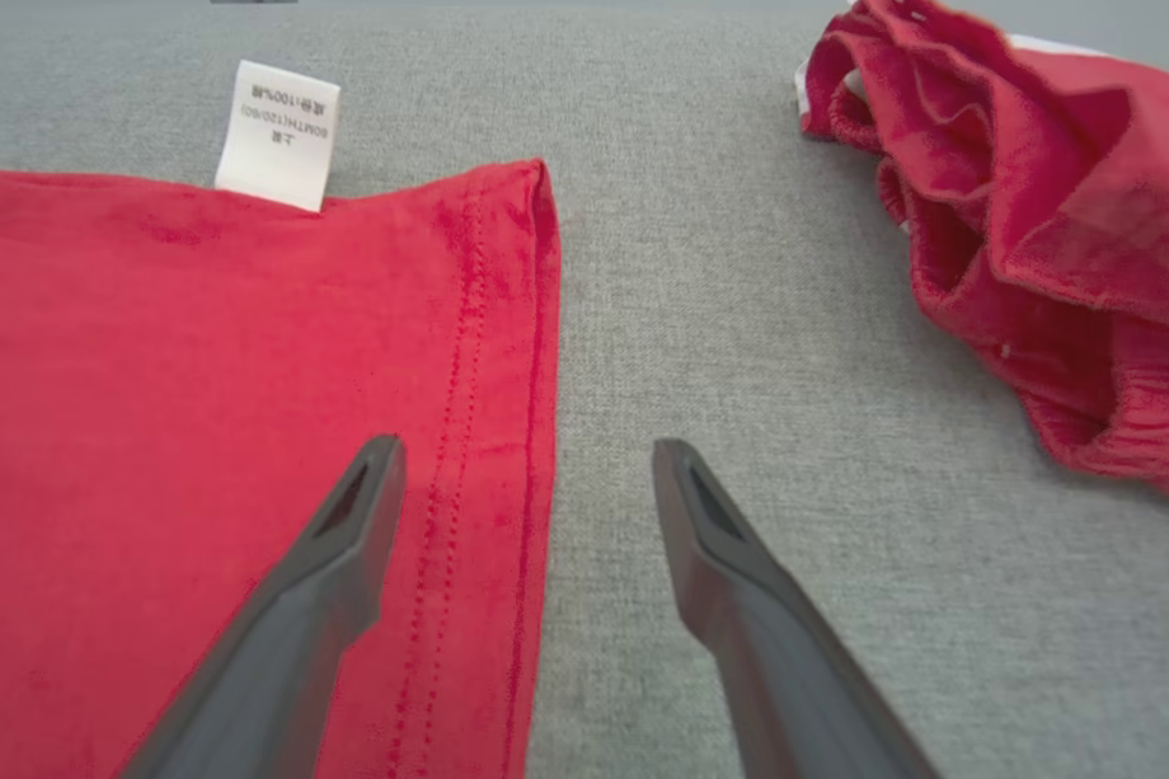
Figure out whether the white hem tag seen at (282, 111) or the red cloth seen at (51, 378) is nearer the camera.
red cloth
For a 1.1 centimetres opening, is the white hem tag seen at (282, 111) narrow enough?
No.
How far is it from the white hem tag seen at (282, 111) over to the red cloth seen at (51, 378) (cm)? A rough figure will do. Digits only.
8
